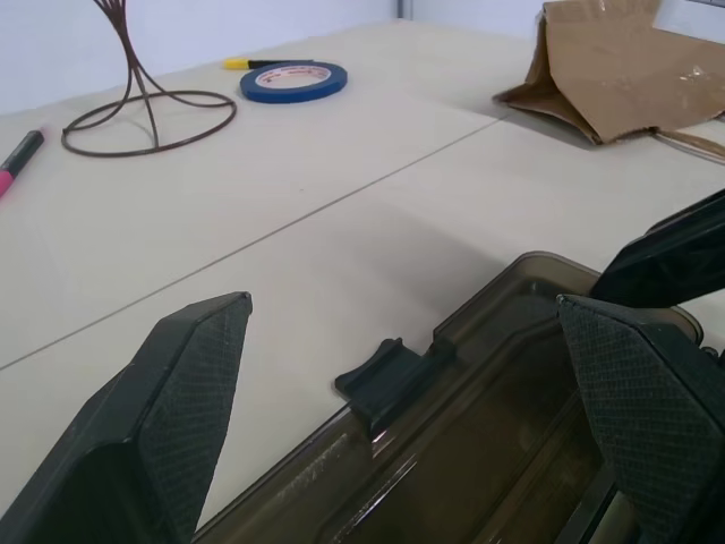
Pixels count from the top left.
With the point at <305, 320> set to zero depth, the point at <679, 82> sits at 15.3 cm.
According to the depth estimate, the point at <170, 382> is 6.5 cm from the camera.
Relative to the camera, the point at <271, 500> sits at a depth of 14.0 cm.
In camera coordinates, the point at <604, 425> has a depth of 8.3 cm.
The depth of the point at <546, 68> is 37.6 cm.
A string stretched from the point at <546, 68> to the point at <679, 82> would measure 10.4 cm.
